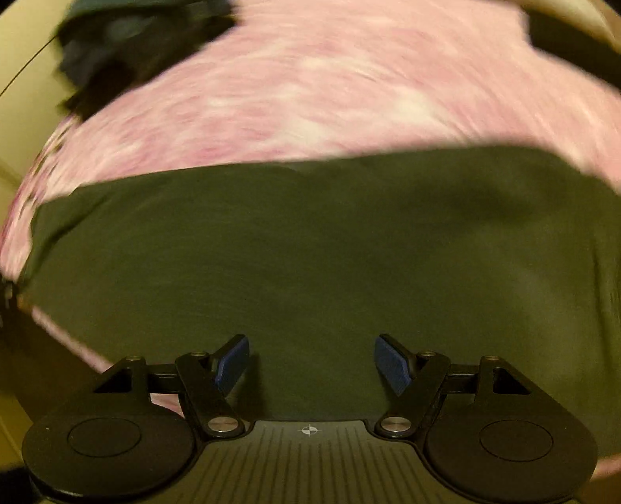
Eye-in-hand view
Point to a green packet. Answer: no green packet visible
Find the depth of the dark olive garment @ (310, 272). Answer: 20.2 centimeters
